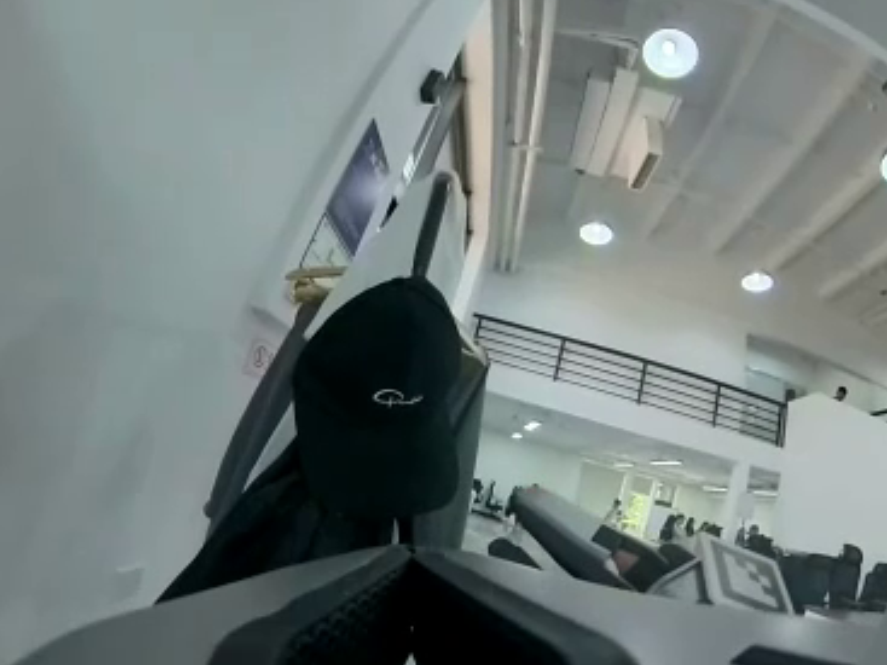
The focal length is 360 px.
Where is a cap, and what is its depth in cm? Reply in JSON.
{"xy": [375, 376], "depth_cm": 33.2}
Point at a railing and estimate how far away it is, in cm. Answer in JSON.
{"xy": [528, 349], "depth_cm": 647.6}
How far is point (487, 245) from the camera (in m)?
6.007
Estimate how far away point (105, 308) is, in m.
0.556
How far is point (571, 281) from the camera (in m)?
6.738
